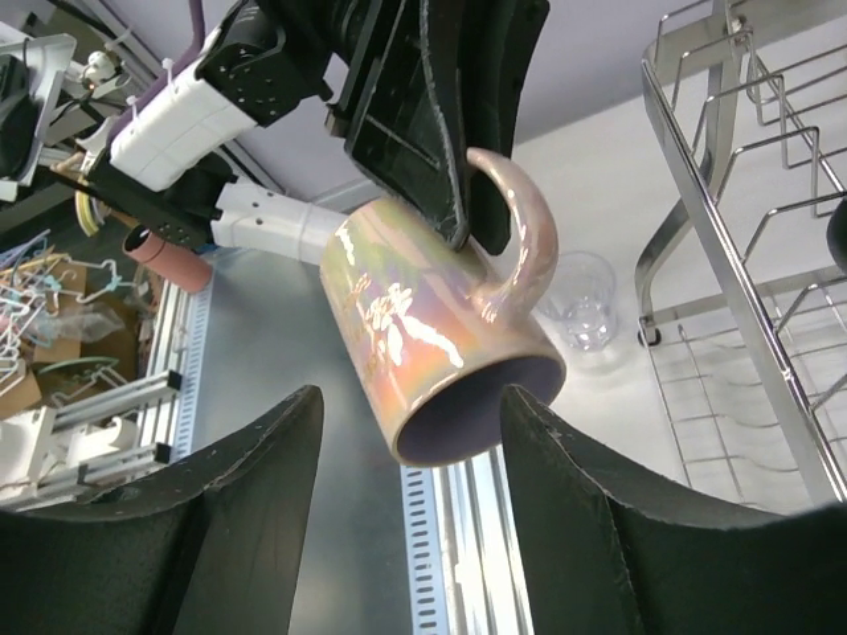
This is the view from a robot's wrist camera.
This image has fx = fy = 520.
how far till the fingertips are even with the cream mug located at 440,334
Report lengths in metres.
Approximately 0.046 metres.
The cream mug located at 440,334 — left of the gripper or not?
No.
